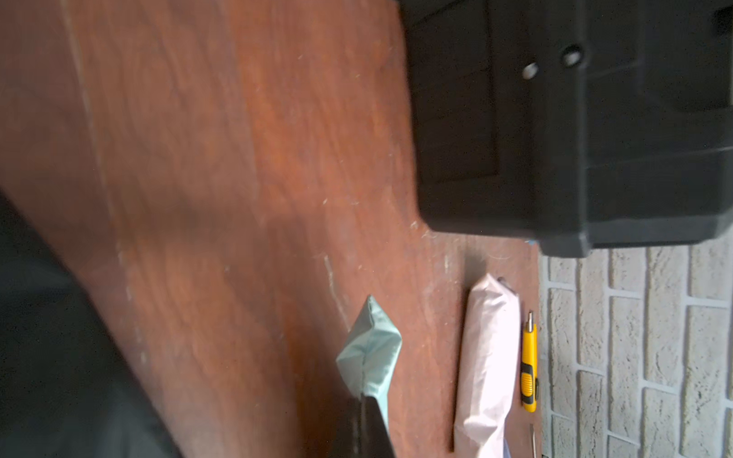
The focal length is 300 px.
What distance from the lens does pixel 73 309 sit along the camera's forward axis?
91 mm

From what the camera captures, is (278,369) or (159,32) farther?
(278,369)

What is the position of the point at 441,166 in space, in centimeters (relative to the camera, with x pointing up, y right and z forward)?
(4.2, 5.5, 22.6)

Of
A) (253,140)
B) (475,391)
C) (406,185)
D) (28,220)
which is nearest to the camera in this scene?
(28,220)

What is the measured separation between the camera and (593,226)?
0.565ft

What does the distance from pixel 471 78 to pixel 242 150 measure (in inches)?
5.83

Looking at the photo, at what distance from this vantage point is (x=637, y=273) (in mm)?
498

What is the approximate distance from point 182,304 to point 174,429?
0.152 feet

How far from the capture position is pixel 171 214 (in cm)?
11.9

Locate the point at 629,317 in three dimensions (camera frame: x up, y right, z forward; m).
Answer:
(-0.139, 0.439, 0.515)

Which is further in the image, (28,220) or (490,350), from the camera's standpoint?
(490,350)

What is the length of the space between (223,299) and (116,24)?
0.340 ft

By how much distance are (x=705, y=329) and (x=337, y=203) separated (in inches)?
23.92

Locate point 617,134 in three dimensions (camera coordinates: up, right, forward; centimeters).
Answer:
(4.5, 12.6, 15.7)

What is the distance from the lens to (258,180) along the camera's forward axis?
0.482 ft

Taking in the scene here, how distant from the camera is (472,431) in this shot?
0.289 m

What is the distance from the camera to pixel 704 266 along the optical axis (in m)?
0.448

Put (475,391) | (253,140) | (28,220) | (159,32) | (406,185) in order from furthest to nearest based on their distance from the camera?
(475,391), (406,185), (253,140), (159,32), (28,220)

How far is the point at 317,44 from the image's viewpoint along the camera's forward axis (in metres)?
0.173

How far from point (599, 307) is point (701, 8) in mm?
528

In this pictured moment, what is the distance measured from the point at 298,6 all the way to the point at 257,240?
0.390ft

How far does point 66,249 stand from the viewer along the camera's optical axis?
96 millimetres

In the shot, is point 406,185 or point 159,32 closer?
point 159,32
